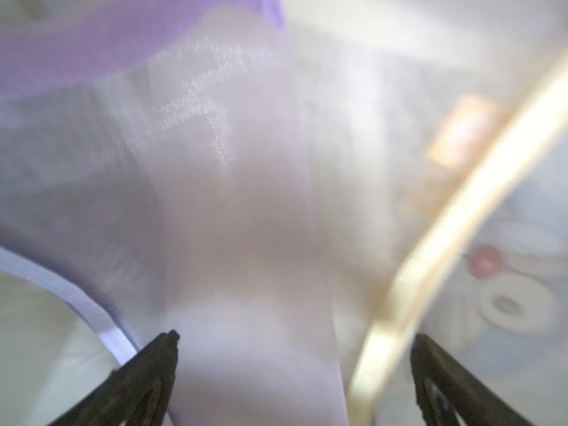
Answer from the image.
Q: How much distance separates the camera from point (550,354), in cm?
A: 8.3
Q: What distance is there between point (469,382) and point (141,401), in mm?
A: 102
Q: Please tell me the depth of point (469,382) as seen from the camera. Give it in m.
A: 0.066
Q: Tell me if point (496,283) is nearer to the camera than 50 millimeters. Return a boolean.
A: false
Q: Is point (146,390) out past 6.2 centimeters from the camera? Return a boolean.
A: true
